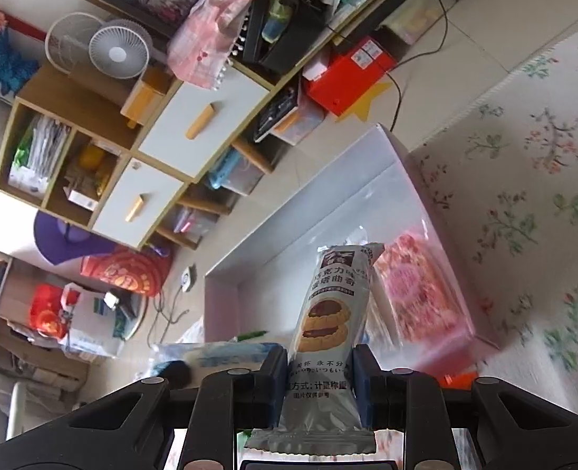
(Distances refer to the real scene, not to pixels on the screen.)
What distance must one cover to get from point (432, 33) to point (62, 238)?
4.342 ft

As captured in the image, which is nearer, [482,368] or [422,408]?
[422,408]

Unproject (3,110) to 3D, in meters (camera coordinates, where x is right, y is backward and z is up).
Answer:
(-0.904, -0.956, 0.402)

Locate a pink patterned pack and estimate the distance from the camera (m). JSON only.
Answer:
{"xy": [417, 297], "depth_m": 0.226}

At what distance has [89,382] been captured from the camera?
2.010 m

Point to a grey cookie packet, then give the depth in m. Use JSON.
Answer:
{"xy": [330, 312], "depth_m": 0.128}

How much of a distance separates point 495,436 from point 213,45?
90.7cm

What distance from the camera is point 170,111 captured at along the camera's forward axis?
0.928 m

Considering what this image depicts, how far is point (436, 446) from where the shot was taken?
59mm

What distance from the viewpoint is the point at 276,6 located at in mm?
743

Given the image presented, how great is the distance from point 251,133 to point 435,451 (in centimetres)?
108.3

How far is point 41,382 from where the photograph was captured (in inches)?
83.01

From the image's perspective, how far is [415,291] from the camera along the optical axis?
0.748 ft

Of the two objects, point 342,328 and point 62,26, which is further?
point 62,26

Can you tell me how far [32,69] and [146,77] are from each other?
16.89 inches

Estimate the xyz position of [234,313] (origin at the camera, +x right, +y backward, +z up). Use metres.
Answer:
(-0.056, -0.398, -0.080)

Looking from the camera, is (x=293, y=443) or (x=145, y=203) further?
(x=145, y=203)

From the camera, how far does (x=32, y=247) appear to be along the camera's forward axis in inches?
61.96

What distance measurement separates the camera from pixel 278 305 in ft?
1.192
